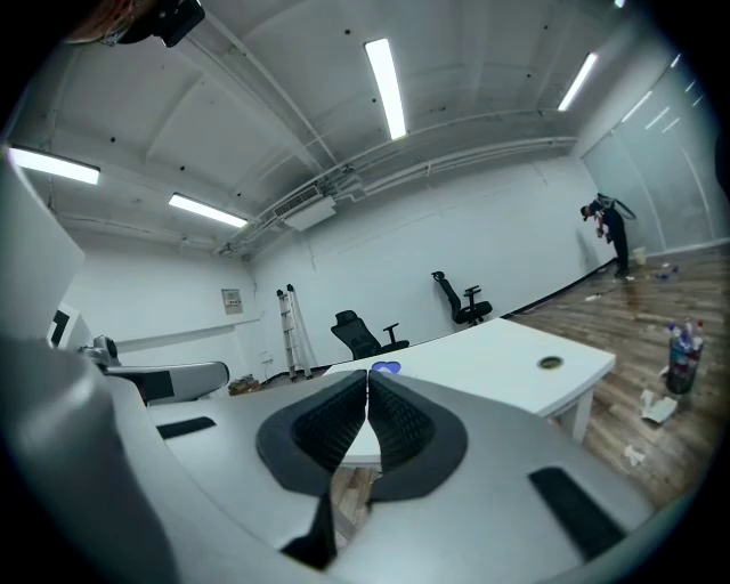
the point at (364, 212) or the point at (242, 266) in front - The point at (364, 212)
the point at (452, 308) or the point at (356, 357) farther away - The point at (452, 308)
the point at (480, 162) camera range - 248 cm
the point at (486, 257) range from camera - 249 cm
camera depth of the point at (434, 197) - 275 cm
